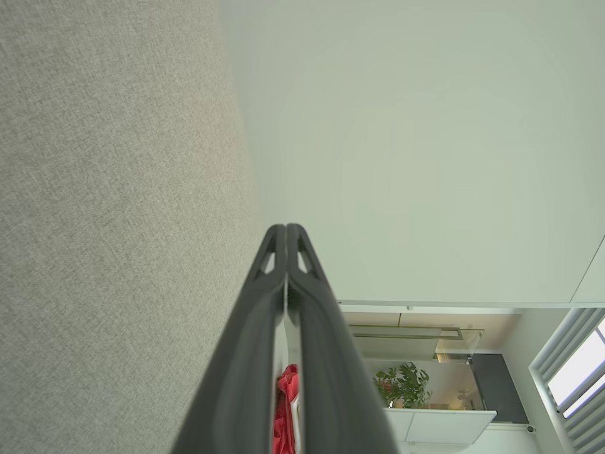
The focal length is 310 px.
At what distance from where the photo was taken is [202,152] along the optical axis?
26.5cm

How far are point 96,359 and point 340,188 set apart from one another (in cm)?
61.9

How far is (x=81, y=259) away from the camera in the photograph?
0.462 feet

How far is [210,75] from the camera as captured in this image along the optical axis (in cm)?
28.7

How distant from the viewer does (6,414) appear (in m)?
0.116

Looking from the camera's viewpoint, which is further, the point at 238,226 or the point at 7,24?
the point at 238,226

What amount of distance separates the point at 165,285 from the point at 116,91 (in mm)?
125

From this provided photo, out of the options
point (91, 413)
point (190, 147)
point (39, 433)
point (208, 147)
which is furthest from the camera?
point (208, 147)

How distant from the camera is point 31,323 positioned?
121mm

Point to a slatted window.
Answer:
(597, 366)

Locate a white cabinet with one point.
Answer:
[438, 425]

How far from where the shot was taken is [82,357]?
14.6 centimetres

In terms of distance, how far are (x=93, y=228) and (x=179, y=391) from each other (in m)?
0.146

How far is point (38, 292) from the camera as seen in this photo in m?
0.123

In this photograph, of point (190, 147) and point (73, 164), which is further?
point (190, 147)

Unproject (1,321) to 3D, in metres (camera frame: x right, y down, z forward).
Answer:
(-0.121, 0.039, 0.111)

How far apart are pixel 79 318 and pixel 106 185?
69 mm

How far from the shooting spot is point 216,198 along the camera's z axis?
0.296 meters

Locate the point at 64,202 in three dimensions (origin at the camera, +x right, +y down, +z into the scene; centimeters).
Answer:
(-10.9, -1.1, 13.0)

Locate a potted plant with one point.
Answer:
(404,385)
